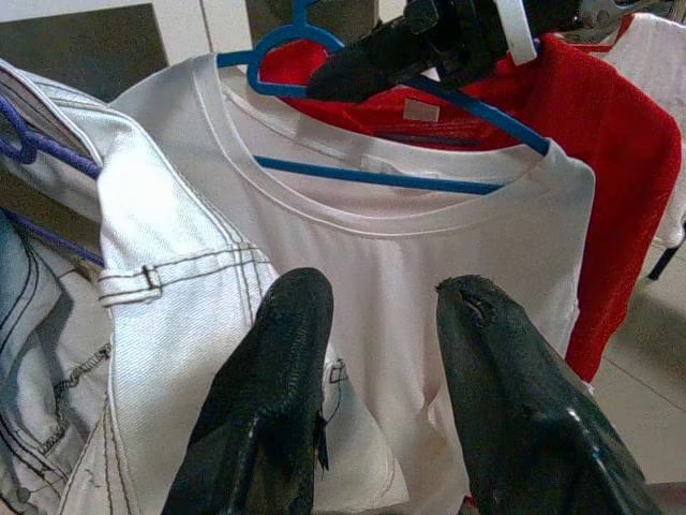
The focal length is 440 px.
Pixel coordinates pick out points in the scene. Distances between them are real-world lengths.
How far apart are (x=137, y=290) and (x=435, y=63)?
16.9 centimetres

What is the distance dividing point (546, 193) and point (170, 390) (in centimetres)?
23.6

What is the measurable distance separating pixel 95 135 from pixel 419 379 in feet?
1.016

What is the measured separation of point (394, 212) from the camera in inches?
11.99

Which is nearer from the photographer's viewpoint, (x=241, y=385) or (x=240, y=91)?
(x=241, y=385)

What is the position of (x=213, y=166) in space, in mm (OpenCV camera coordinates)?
(-99, -68, 315)

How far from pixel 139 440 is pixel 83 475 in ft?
0.096

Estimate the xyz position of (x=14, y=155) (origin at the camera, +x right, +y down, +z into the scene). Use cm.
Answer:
(-15.4, -4.8, 19.6)

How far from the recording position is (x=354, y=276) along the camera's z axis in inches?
13.43

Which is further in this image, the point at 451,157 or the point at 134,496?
the point at 451,157

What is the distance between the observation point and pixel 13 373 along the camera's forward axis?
0.219 meters

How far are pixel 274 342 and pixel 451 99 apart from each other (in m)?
0.211

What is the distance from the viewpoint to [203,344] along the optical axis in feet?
0.483

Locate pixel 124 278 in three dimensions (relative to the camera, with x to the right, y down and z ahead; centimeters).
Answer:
(-7.2, 0.6, 13.8)

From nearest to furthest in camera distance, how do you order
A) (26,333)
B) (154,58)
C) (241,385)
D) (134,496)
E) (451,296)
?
(241,385) < (451,296) < (134,496) < (26,333) < (154,58)

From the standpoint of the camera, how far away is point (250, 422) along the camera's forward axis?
0.060 metres

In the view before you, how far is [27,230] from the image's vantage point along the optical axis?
0.798 ft

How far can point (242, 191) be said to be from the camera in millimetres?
321

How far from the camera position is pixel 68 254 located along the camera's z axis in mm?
265

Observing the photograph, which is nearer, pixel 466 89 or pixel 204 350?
pixel 204 350

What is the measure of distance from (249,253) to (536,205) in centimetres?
19.6

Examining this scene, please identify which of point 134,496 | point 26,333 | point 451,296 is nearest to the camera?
point 451,296

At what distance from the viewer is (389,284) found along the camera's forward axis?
337 mm
